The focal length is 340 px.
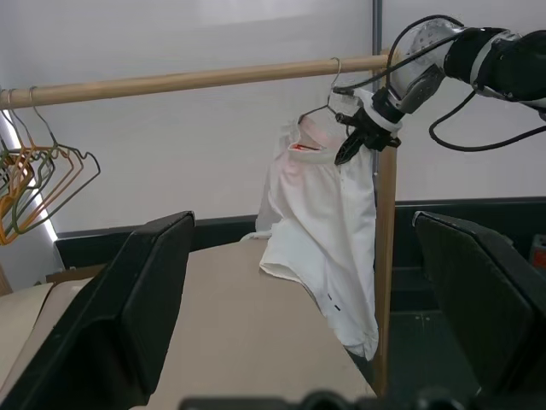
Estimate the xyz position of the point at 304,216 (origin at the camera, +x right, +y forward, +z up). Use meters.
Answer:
(0.065, 0.618, -0.020)

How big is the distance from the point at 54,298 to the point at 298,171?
1.580 feet

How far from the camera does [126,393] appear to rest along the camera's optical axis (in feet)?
0.223

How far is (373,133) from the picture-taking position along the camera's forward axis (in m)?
0.495

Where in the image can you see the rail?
(188, 80)

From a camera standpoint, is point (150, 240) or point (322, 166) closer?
point (150, 240)

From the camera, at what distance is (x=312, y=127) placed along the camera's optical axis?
64.8cm

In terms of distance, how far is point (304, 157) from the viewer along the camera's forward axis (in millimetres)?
623

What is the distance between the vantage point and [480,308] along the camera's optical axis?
2.91 inches

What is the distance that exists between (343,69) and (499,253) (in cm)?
54.3

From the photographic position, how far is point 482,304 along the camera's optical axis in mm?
74

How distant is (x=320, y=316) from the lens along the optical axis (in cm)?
45.0

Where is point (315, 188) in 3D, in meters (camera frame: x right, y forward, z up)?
(0.084, 0.616, 0.032)

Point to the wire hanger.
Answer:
(327, 104)

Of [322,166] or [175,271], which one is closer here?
[175,271]

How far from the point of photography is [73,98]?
1.887 ft

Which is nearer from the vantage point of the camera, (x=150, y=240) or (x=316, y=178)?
(x=150, y=240)

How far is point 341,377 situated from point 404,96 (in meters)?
0.350

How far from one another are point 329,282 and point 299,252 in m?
0.079
